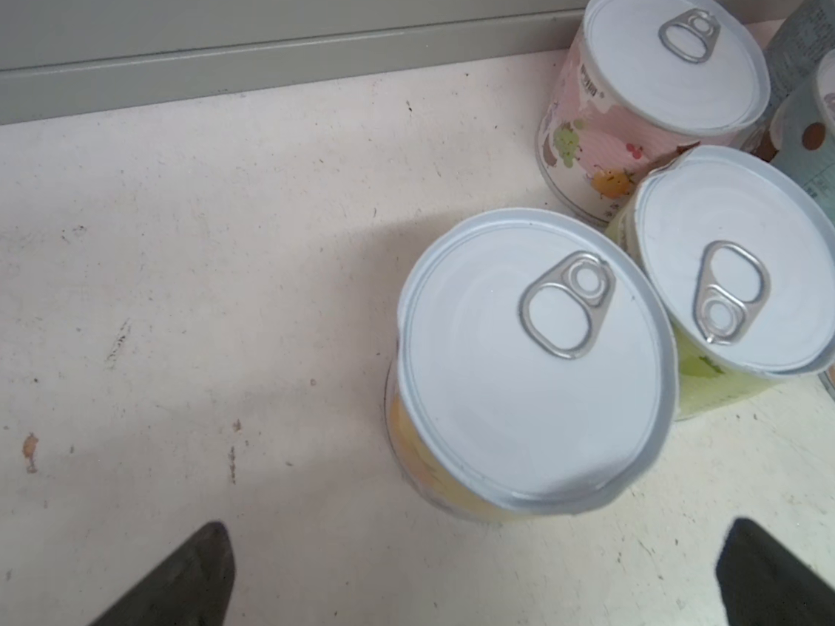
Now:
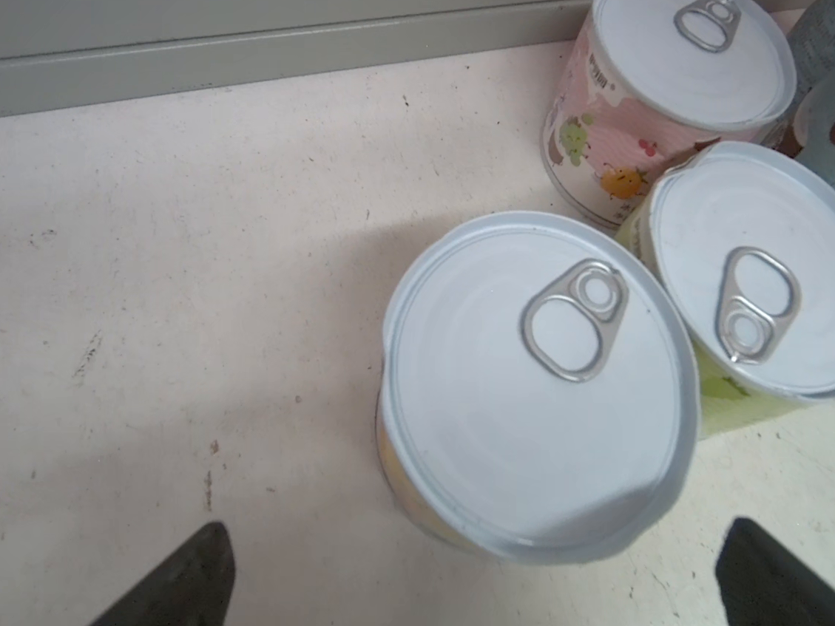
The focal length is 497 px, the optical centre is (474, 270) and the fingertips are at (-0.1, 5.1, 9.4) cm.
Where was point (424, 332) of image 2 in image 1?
[433, 316]
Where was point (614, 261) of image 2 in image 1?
[603, 253]
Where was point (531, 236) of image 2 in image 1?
[528, 231]
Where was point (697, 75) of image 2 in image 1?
[679, 84]
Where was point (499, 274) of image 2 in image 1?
[499, 264]
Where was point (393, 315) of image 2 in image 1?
[406, 300]
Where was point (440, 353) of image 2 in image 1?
[448, 334]
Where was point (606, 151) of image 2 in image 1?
[596, 153]
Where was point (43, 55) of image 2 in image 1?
[71, 64]
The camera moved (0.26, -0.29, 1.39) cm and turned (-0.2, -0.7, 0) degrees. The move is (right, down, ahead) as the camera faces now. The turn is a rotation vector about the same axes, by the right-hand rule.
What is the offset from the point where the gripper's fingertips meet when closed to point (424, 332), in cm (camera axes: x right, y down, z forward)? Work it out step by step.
Match in image 1: (433, 316)
Lens distortion: small
With the camera's turn undone = (433, 316) rotated by (0.2, 0.7, 0) degrees = (439, 314)
Disparity in y = 314 - 332 = -18 px
Pixels from centre = 314 - 270 = 44 px
Depth = (focal length * move down - pixels from centre * move ahead) / disparity = (497 * (-0.29) - 44 * 1.39) / (-18) = (-144.13 - 61.16) / (-18) = -205.29 / (-18) = 11.4 cm
Right of the camera = (x - centre x) * depth / focal length = (424 - 474) * 11.4 / 497 = -1.1 cm
Down from the camera = (y - centre y) * depth / focal length = (332 - 270) * 11.4 / 497 = 1.4 cm
Offset = (right, down, depth) - fingertips = (-1.1, 1.4, 11.4) - (-0.1, 5.1, 9.4) = (-1.0, -3.7, 2.0) cm
Between the fingers? no
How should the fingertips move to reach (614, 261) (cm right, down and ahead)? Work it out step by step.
Match in image 1: (603, 253)
Lens distortion: small, but non-square pixels can throw off triangulation
Depth by eye ≈ 13.0 cm
Right of the camera = (x - centre x) * depth / focal length = (614 - 474) * 13.0 / 497 = 3.7 cm
Down from the camera = (y - centre y) * depth / focal length = (261 - 270) * 13.0 / 497 = -0.2 cm
Offset = (right, down, depth) - fingertips = (3.7, -0.2, 13.0) - (-0.1, 5.1, 9.4) = (3.8, -5.3, 3.6) cm
Between the fingers? no
